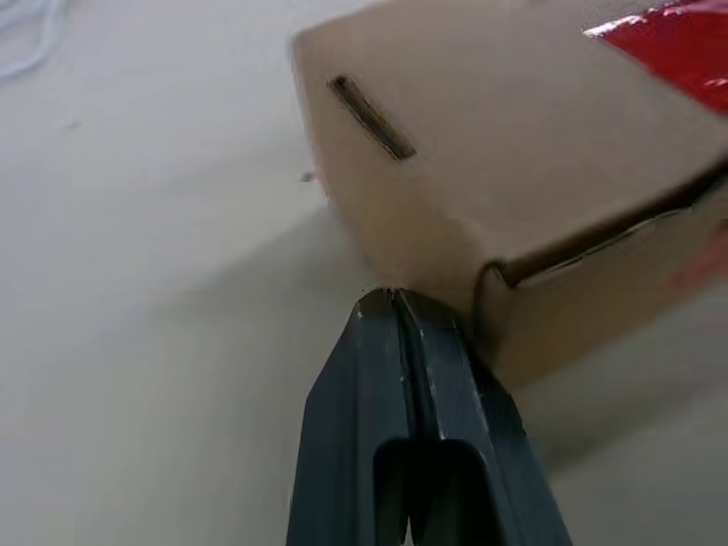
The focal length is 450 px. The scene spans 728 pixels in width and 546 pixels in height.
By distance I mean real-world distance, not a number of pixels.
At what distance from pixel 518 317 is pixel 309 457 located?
0.126 feet

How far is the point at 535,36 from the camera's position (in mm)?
95

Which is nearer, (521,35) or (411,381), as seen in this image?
(411,381)

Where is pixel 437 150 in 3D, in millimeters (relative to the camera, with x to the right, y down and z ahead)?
(13, -22, 79)

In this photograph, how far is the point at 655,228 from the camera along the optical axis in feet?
0.23

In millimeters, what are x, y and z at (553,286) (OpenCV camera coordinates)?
(29, 2, 69)

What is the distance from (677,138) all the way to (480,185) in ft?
0.11

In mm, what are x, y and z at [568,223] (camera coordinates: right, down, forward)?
(31, -8, 67)

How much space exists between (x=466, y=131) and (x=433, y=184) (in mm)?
15

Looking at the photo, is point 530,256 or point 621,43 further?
point 621,43

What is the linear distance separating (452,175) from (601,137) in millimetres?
27

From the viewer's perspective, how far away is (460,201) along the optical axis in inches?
2.83

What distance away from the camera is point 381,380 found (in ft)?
0.20

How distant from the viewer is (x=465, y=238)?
0.227 ft

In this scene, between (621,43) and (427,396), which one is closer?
(427,396)

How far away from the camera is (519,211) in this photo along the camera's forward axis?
0.07m

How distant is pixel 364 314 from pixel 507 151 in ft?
0.12

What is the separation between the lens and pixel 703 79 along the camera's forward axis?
0.262 feet

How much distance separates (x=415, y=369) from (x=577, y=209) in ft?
0.11

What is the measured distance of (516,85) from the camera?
0.09m

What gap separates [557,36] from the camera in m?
0.09
